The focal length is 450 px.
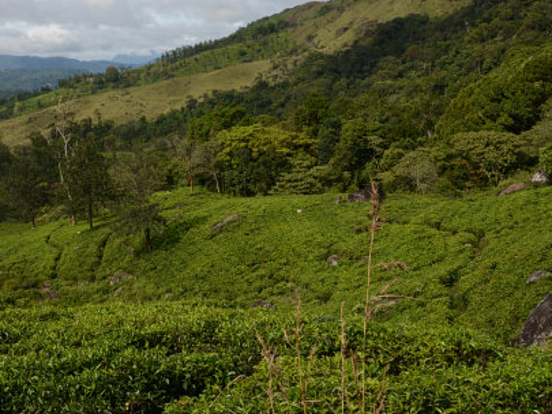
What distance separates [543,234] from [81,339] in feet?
68.6

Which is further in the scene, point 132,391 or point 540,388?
point 132,391

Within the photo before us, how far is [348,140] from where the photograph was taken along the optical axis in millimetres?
60090

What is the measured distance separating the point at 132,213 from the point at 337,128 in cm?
4135

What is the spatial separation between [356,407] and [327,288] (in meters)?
19.0

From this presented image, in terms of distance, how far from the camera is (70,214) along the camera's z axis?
60.6 m

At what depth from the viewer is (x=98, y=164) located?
174 ft

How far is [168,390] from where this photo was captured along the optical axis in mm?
9020

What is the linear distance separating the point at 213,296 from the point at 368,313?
27345 mm

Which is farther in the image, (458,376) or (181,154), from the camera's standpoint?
(181,154)

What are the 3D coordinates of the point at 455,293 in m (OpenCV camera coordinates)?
(7.72, 3.70, 20.46)

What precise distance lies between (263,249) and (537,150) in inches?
1307

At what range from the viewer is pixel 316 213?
126 feet

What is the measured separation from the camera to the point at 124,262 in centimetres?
3943

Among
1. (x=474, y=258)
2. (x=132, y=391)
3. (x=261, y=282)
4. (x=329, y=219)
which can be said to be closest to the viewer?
(x=132, y=391)

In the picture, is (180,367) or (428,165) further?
(428,165)

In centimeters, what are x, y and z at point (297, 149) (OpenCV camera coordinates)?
(320, -914, 7057)

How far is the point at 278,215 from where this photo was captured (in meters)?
39.3

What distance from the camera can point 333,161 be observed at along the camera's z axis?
6009cm

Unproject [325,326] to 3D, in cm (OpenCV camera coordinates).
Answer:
(110, 274, 1076)

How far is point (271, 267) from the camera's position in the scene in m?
30.5

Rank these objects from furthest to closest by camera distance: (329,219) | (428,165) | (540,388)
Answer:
(428,165), (329,219), (540,388)

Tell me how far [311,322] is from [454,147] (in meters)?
45.7
